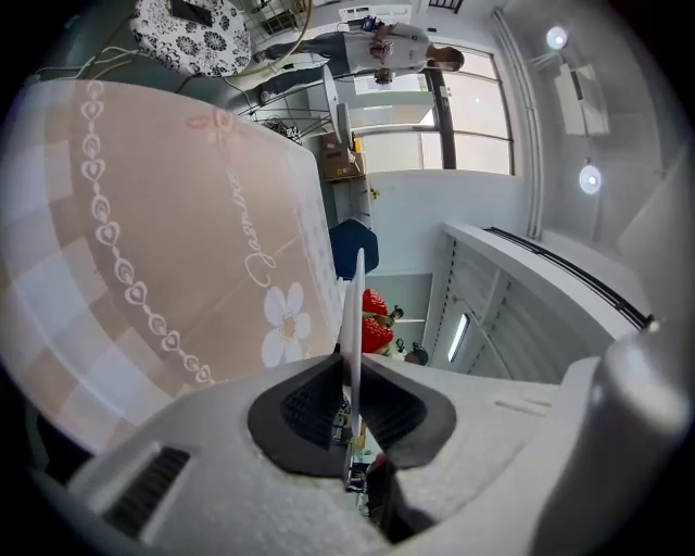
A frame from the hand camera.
Operator: distance camera the spot at pixel x=476, y=185
In feet, please.
Robot: 9.2 ft
Operator: depth from camera for the spot at pixel x=428, y=186
In feet, please.
Robot: 10.0 ft
Operator: Please report the distance between the lens and the spot at pixel x=288, y=326. In feet, please.
Robot: 1.0 ft
Operator: Please estimate how far the spot at pixel x=428, y=186 lies from the spot at pixel x=476, y=185. In feet, please.
Robot: 3.8 ft
Operator: Give me the depth of the spot at pixel x=325, y=313. In feet, please.
Robot: 1.6 ft
Operator: How far off is the spot at pixel x=440, y=287 from whoever took this picture, in feet?
Robot: 13.2 ft
Operator: Which has more distance from the camera: the spot at pixel x=411, y=302 or the spot at pixel x=353, y=216?
Robot: the spot at pixel x=411, y=302
